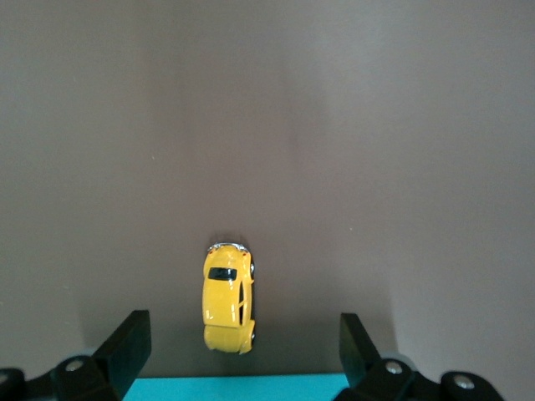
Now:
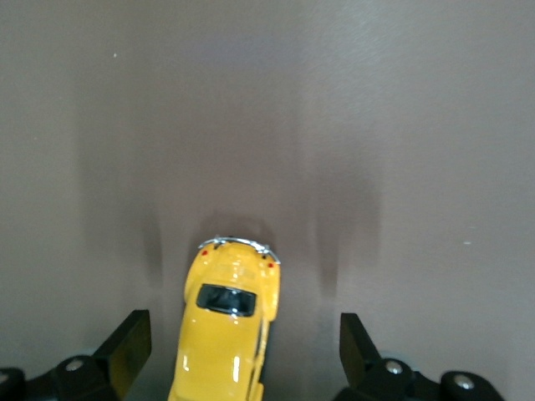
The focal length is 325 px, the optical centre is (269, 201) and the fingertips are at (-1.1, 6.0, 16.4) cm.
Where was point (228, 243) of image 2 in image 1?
[222, 246]
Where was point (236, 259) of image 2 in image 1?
[226, 253]
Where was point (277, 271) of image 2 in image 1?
[248, 257]
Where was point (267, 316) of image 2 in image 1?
[246, 280]
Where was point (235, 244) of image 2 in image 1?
[226, 246]
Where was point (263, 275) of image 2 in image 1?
[240, 259]
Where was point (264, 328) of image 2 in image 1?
[244, 286]
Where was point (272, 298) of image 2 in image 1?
[247, 270]
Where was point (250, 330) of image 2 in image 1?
[236, 287]
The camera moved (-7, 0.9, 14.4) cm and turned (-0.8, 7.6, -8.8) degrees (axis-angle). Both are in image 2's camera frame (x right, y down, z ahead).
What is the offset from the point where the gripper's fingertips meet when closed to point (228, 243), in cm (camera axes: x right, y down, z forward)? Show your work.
Match in image 1: (222, 246)
Lens distortion: small
Corrected for the turn = (222, 246) rotated by (0.8, -7.6, 8.8) degrees = (171, 231)
Shift in x = 171 - 228 = -57 px
Pixels from centre = 171 - 269 = -98 px
Depth = (focal length × move right - pixels from centre × move ahead) / shift = (325 × (-7) - (-98) × 14.4) / (-57) = (-2275 - (-1411.2)) / (-57) = -863.8 / (-57) = 15.2 cm
Right of the camera = (x - centre x) × depth / focal length = (228 - 269) × 15.2 / 325 = -1.9 cm
Down from the camera = (y - centre y) × depth / focal length = (243 - 201) × 15.2 / 325 = 2.0 cm
Offset = (right, down, depth) - fingertips = (-1.9, 2.0, 15.2) - (-1.1, 6.0, 16.4) = (-0.8, -4.0, -1.2) cm
If I closed now, would that point be between the fingertips? no
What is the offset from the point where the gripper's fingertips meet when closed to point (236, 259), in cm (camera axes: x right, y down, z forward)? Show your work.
Match in image 1: (226, 253)
Lens distortion: small
Corrected for the turn = (226, 253) rotated by (0.8, -7.6, 8.8) degrees = (174, 239)
Shift in x = 174 - 236 = -62 px
Pixels from centre = 174 - 269 = -95 px
Depth = (focal length × move right - pixels from centre × move ahead) / shift = (325 × (-7) - (-95) × 14.4) / (-62) = (-2275 - (-1368)) / (-62) = -907 / (-62) = 14.6 cm
Right of the camera = (x - centre x) × depth / focal length = (236 - 269) × 14.6 / 325 = -1.5 cm
Down from the camera = (y - centre y) × depth / focal length = (259 - 201) × 14.6 / 325 = 2.6 cm
Offset = (right, down, depth) - fingertips = (-1.5, 2.6, 14.6) - (-1.1, 6.0, 16.4) = (-0.4, -3.4, -1.8) cm
If I closed now, would that point be between the fingertips? no
